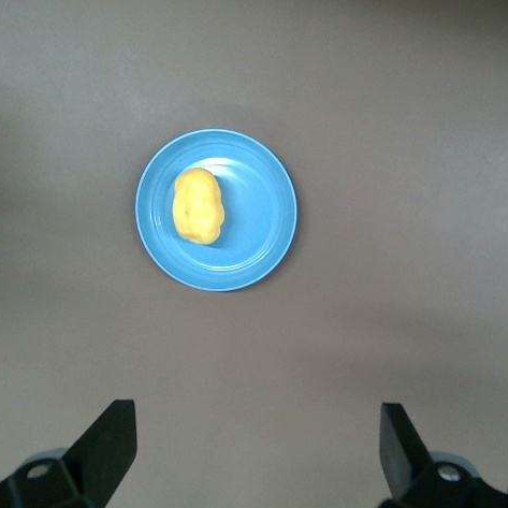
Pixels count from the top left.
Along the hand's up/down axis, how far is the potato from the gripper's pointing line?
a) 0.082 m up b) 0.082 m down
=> a
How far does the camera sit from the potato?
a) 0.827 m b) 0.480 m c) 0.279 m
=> b
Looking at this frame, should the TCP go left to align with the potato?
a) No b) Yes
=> b
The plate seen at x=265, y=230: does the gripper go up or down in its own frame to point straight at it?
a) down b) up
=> b
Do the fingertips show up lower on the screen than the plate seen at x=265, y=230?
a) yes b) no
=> a
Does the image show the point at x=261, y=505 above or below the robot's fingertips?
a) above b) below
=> b
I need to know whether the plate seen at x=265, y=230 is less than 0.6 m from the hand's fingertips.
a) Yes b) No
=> a
